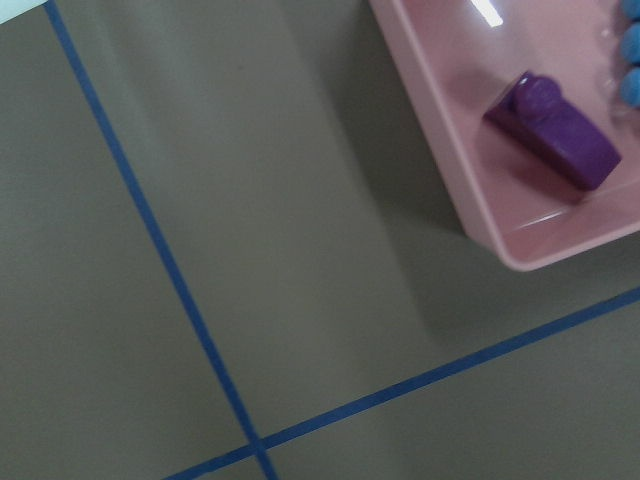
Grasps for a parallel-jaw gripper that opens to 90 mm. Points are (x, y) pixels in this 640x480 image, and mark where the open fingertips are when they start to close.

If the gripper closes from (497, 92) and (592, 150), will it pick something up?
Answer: No

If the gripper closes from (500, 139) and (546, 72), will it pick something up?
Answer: Yes

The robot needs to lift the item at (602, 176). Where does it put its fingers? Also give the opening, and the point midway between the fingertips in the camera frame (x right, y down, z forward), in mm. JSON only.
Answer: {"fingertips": [[534, 162], [584, 101]], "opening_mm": 54, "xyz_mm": [169, -78, 328]}

